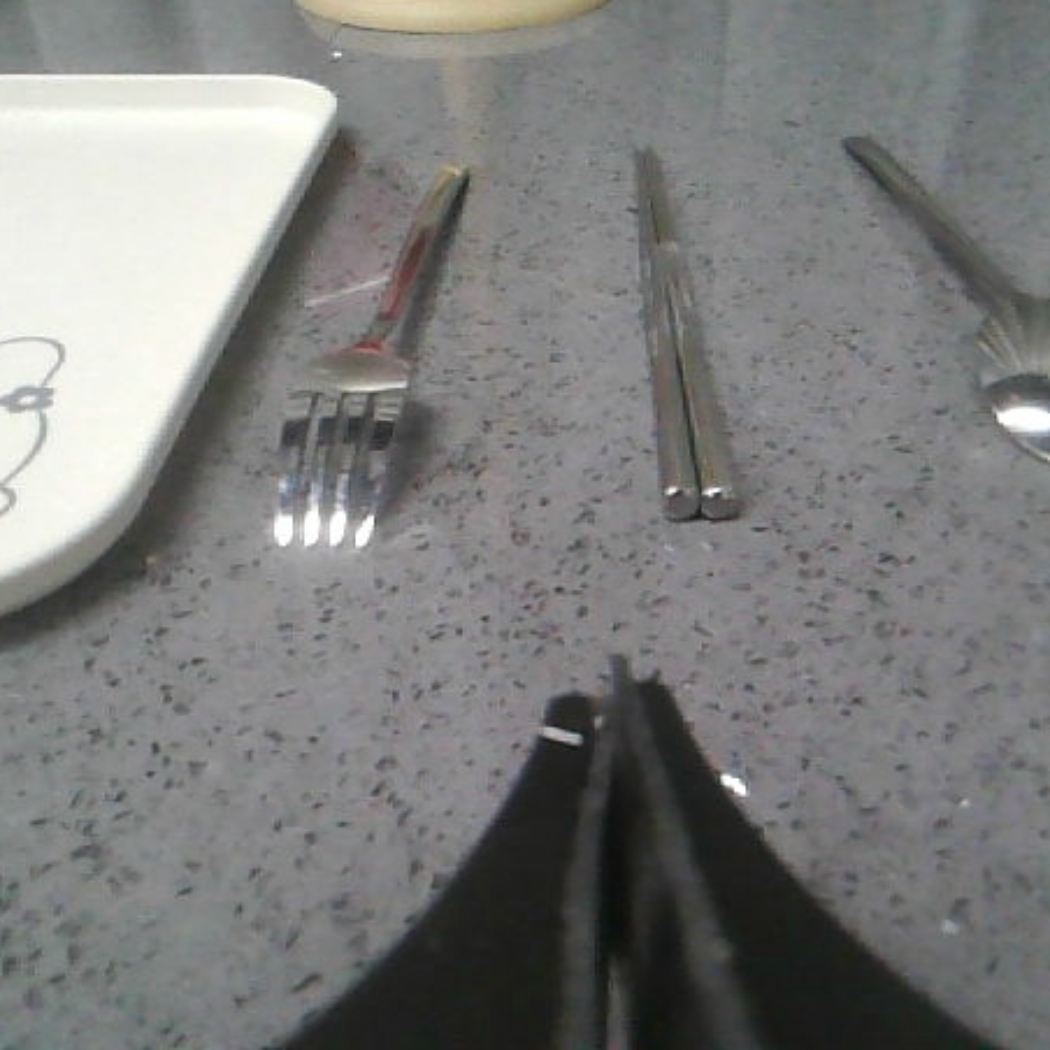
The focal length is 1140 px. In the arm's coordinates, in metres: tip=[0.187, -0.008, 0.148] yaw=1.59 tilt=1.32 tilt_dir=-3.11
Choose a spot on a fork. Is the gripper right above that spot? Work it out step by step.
Fork: at (347, 410)
Going straight down, the gripper lands at: (638, 1011)
Offset right in the picture ≈ -0.054 m
Offset up in the picture ≈ 0.115 m
Picture right, in the arm's axes = (cos(yaw), sin(yaw)) = (cos(1.59), sin(1.59)) = (-0.019, 1.000)
Picture up, in the arm's axes = (-sin(yaw), cos(yaw)) = (-1.000, -0.019)
Move = offset right × picture right + offset up × picture up = -0.054 × (-0.019, 1.000) + 0.115 × (-1.000, -0.019) = (-0.114, -0.056) m
Target = tip + move = (0.187, -0.008) + (-0.114, -0.056) = (0.073, -0.064) m
Length of the move = √((-0.114)² + (-0.056)²) = 0.127 m
Lined up (within 0.02 m)? 0.127 ≥ 0.02, so no
